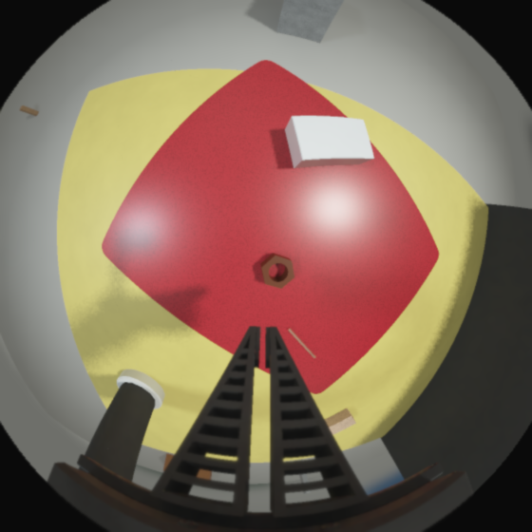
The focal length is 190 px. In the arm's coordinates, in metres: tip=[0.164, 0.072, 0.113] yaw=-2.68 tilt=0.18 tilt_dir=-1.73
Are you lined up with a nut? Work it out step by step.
Nut: pixel (283, 276)
Spot straight below the gripper: (254, 277)
Gap right in the image ≈ 0.032 m
Gap up in the image ≈ 0.003 m
Image right, in the arm's axes = (cos(yaw), sin(yaw)) = (cos(-2.68), sin(-2.68)) = (-0.895, -0.445)
Image up, in the arm's axes = (-sin(yaw), cos(yaw)) = (0.445, -0.895)
Move = gap right × image right + gap up × image up = 0.032 × (-0.895, -0.445) + 0.003 × (0.445, -0.895) = (-0.027, -0.017) m
New position = tip + move = (0.164, 0.072) + (-0.027, -0.017) = (0.137, 0.055) m
Distance to move = √((-0.027)² + (-0.017)²) = 0.032 m
Lined up (within 0.02 m)? 0.032 ≥ 0.02, so no
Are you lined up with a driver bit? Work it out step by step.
Driver bit: pixel (301, 342)
Spot straight below the gripper: (254, 277)
Gap right in the image ≈ 0.063 m
Gap up in the image ≈ -0.091 m
Image right, in the arm's axes = (cos(yaw), sin(yaw)) = (cos(-2.68), sin(-2.68)) = (-0.895, -0.445)
Image up, in the arm's axes = (-sin(yaw), cos(yaw)) = (0.445, -0.895)
Move = gap right × image right + gap up × image up = 0.063 × (-0.895, -0.445) + (-0.091) × (0.445, -0.895) = (-0.097, 0.053) m
New position = tip + move = (0.164, 0.072) + (-0.097, 0.053) = (0.067, 0.125) m
Distance to move = √((-0.097)² + 0.053²) = 0.111 m
Lined up (within 0.02 m)? 0.111 ≥ 0.02, so no
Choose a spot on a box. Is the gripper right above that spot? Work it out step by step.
Box: pixel (328, 141)
Spot straight below the gripper: (254, 277)
Gap right in the image ≈ 0.066 m
Gap up in the image ≈ 0.148 m
Image right, in the arm's axes = (cos(yaw), sin(yaw)) = (cos(-2.68), sin(-2.68)) = (-0.895, -0.445)
Image up, in the arm's axes = (-sin(yaw), cos(yaw)) = (0.445, -0.895)
Move = gap right × image right + gap up × image up = 0.066 × (-0.895, -0.445) + 0.148 × (0.445, -0.895) = (0.007, -0.162) m
New position = tip + move = (0.164, 0.072) + (0.007, -0.162) = (0.171, -0.090) m
Distance to move = √(0.007² + (-0.162)²) = 0.162 m
Lined up (within 0.02 m)? 0.162 ≥ 0.02, so no
